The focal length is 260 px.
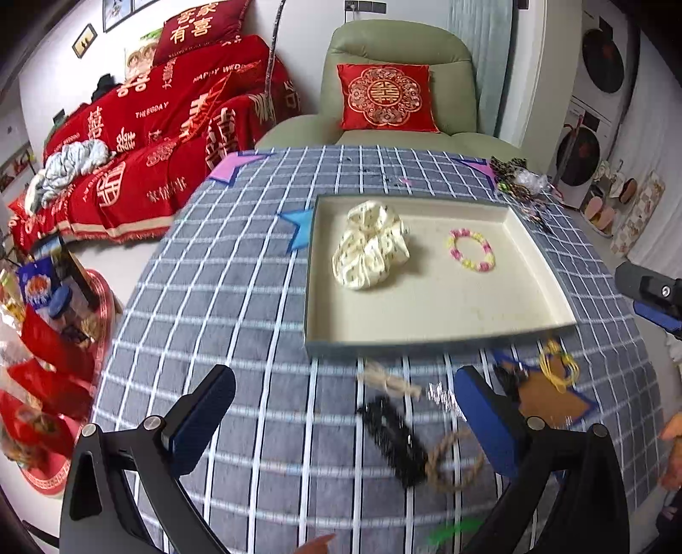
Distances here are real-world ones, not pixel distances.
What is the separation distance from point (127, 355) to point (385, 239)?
309 mm

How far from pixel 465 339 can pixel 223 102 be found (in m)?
1.133

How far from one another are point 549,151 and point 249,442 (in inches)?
63.99

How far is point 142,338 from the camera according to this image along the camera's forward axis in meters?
0.226

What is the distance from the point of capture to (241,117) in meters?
0.743

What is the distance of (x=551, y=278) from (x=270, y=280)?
33.6cm

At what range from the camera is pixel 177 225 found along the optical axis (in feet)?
1.119

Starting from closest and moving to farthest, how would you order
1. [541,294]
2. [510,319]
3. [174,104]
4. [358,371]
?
[358,371], [510,319], [541,294], [174,104]

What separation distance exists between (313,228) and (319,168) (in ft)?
0.733

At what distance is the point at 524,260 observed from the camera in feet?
0.987

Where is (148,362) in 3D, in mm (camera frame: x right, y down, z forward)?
(-202, 73, 209)

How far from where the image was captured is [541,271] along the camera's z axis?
0.270 meters

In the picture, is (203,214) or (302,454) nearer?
(302,454)

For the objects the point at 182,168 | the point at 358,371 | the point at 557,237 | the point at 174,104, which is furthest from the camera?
the point at 174,104

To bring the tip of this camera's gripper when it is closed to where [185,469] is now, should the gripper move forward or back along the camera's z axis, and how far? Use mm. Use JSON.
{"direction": "back", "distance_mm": 74}

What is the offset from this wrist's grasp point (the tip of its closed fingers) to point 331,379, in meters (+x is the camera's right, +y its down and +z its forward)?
(-0.010, 0.038, 0.079)

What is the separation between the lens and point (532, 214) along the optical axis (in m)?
0.369

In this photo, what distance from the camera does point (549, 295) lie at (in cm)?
25.3

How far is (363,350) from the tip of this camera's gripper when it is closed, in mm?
76

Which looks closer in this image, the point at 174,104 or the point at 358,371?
the point at 358,371

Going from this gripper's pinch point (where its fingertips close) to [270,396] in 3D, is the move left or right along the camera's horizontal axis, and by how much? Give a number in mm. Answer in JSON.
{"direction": "left", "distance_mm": 61}

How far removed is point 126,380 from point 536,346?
43.6 cm

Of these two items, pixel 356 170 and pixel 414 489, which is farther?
pixel 356 170

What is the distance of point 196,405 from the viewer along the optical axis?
2.84 inches

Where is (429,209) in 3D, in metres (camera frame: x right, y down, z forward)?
(0.118, -0.114, 0.338)

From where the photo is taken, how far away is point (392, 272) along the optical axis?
277 millimetres

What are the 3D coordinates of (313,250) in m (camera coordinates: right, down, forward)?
(-0.031, -0.042, 0.264)
